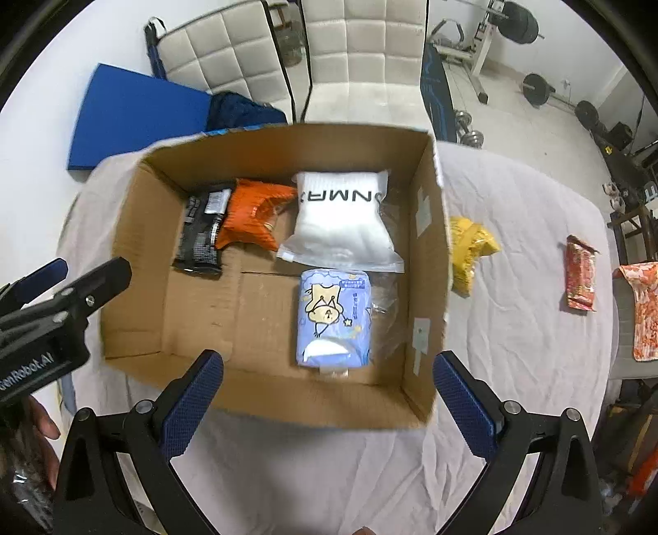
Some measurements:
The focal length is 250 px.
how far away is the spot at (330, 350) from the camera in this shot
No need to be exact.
23 centimeters from the camera.
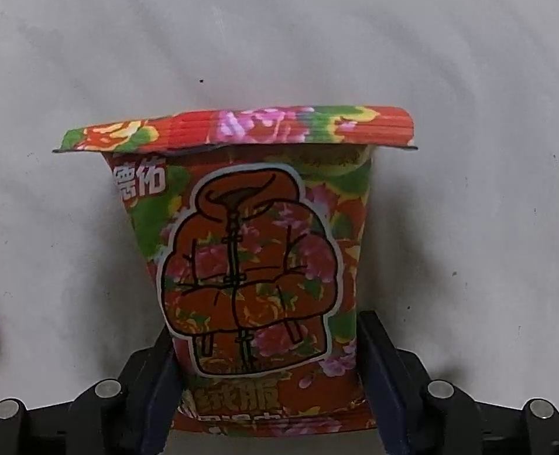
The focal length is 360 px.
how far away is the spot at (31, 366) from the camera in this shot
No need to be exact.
12 centimeters from the camera.
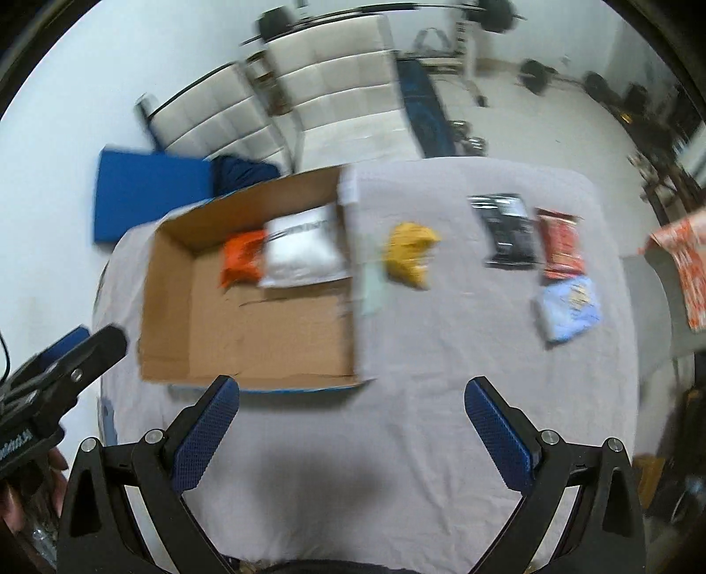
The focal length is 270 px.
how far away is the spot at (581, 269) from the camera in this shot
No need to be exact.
28 centimeters from the camera.
